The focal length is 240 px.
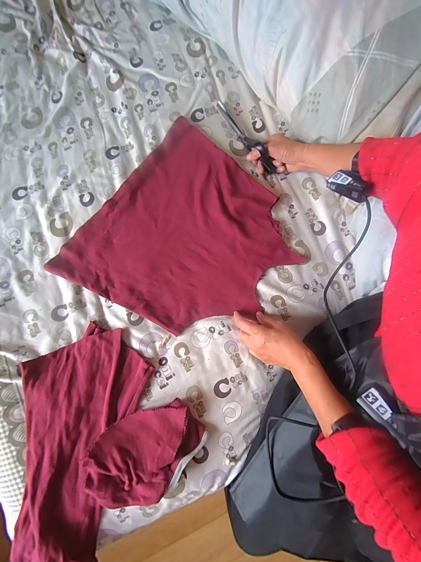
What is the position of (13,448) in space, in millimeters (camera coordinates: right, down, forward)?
(-358, 306, 440)

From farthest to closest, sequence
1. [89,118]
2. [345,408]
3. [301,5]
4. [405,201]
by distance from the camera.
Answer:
[89,118] > [301,5] > [345,408] > [405,201]

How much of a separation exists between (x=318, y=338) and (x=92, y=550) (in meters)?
0.567

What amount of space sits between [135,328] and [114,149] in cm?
42.9

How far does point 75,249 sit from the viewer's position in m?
0.533

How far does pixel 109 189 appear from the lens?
569 millimetres

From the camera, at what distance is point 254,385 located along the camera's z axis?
49.6cm

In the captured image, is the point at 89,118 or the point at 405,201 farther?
the point at 89,118

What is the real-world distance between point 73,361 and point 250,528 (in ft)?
1.455

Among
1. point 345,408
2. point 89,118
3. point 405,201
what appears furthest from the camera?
point 89,118

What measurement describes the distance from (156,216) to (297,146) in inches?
13.44

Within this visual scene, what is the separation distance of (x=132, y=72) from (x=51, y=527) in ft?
3.272

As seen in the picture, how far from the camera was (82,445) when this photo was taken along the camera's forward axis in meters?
0.450

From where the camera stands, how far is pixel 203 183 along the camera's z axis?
22.00 inches

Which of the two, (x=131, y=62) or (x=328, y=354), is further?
(x=131, y=62)

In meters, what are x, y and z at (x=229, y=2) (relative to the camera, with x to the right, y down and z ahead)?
(0.039, -0.557, 0.482)

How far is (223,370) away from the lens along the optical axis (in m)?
0.495

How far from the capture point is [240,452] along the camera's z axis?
485 millimetres

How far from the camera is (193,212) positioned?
1.828 ft

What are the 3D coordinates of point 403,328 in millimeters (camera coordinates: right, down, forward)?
(193, 48, 242)

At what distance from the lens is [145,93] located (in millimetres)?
616

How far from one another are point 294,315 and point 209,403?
0.823 feet
